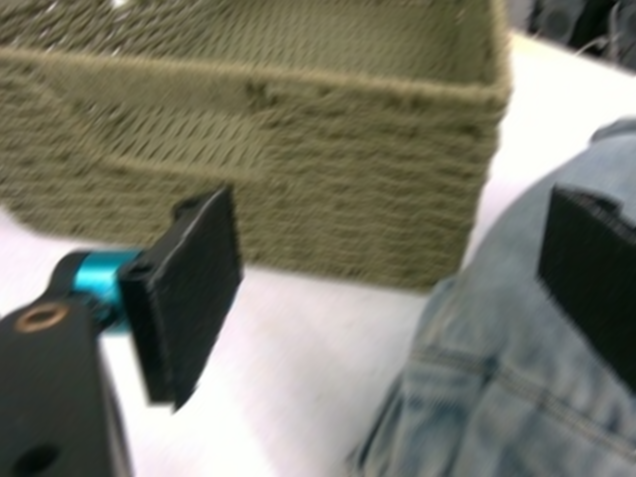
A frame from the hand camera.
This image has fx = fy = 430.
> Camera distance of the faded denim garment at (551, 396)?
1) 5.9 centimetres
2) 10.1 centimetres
2) 10.1 centimetres
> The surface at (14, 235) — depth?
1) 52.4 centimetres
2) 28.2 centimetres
2) 28.2 centimetres
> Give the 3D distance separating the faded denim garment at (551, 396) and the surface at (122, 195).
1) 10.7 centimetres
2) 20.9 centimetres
2) 20.9 centimetres
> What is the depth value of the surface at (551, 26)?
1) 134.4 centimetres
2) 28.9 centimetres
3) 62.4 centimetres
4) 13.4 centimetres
1) 134.4 centimetres
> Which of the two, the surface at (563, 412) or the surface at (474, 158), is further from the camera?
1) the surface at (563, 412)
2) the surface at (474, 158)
2) the surface at (474, 158)
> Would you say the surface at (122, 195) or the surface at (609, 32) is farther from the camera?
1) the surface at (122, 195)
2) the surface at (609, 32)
2) the surface at (609, 32)
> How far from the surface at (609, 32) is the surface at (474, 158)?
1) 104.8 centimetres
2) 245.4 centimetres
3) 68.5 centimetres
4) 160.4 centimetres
4) 160.4 centimetres
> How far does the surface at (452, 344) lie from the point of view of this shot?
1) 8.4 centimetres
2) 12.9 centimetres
2) 12.9 centimetres
